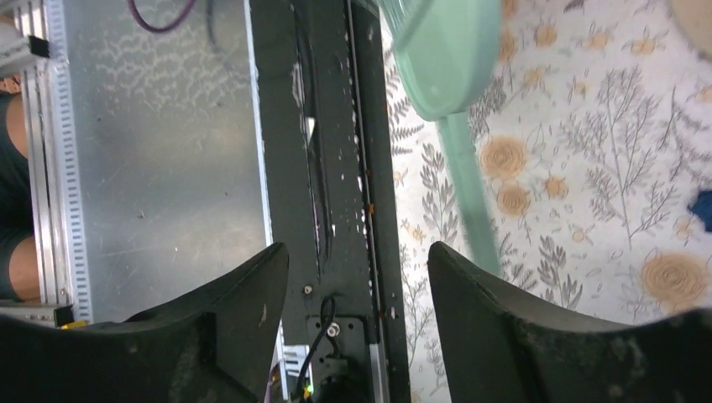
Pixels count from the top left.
Seen from the camera, of the surface at (176, 196) and the surface at (477, 124) the further one is the surface at (176, 196).
Along the camera's viewing axis, the surface at (392, 186) is 15 in out.
In the depth comparison of the surface at (356, 198) and the surface at (223, 319), the closer one is the surface at (223, 319).
A straight line from the surface at (176, 196) to the surface at (223, 319) would be 18 in long.
In this photo, of the surface at (115, 300) and the surface at (165, 330), the one closer to the camera is the surface at (165, 330).
The actual distance between the surface at (477, 124) and the surface at (356, 198) is close to 6 in.
